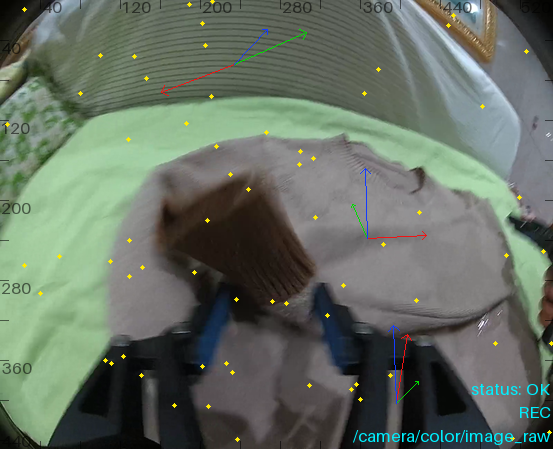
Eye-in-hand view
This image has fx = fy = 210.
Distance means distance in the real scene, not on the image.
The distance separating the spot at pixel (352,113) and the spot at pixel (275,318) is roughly thirty-two centimetres.
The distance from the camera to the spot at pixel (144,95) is twenty-four centimetres.
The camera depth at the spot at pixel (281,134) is twenty-four centimetres.
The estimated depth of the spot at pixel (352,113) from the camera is twenty-nine centimetres.
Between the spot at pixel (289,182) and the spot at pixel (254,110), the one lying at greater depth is the spot at pixel (254,110).
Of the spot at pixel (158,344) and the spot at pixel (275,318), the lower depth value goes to the spot at pixel (158,344).
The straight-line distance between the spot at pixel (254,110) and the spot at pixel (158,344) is twenty-eight centimetres.
